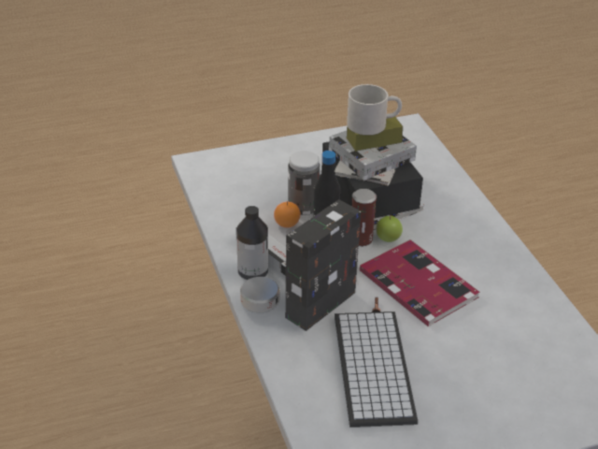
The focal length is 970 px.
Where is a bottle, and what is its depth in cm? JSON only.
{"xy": [252, 245], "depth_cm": 208.9}
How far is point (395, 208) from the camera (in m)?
2.310
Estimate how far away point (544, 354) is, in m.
1.987
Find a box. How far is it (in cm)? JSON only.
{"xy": [321, 264], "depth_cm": 195.6}
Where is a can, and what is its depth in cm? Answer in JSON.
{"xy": [260, 295], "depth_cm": 206.4}
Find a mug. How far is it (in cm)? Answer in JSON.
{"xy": [369, 108], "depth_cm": 219.6}
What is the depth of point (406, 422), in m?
1.829
